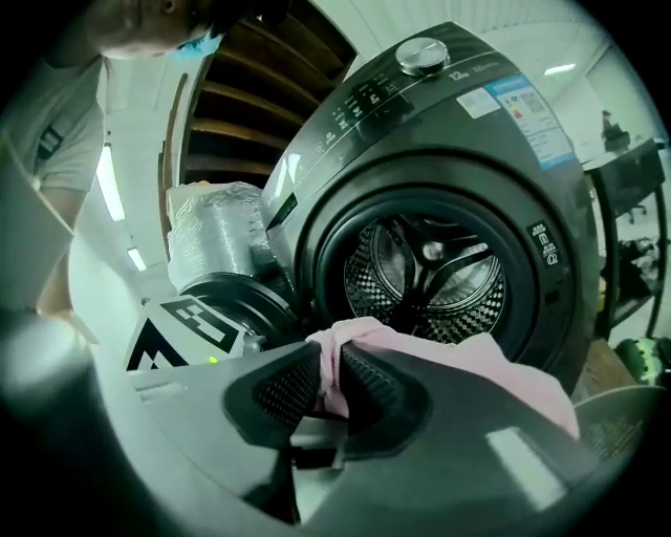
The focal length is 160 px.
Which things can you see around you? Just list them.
Washing machine, pink cloth, black-and-white marker, person, shelves, basket
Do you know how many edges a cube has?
A cube has 12 edges.
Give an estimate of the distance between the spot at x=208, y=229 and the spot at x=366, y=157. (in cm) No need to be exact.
56 cm.
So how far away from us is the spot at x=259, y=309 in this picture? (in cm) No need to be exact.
34 cm.
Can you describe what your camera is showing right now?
A gripper is holding a pink cloth in front of a dark grey front-loading washing machine with its door open, and a person is partly visible at the upper left.
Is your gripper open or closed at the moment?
Closed on something
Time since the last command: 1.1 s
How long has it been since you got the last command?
1.1 s
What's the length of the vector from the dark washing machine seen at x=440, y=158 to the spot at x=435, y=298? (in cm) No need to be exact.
59 cm.
